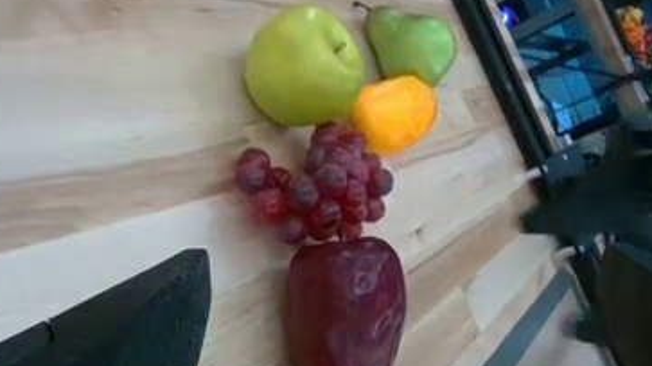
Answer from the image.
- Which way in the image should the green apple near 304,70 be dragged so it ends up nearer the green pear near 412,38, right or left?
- Right.
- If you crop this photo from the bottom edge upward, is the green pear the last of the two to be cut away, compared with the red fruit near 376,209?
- Yes.
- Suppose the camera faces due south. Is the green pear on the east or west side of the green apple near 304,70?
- West.
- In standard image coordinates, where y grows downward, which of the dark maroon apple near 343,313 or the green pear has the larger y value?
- The dark maroon apple.
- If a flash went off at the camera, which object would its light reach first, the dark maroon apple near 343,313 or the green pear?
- The dark maroon apple.
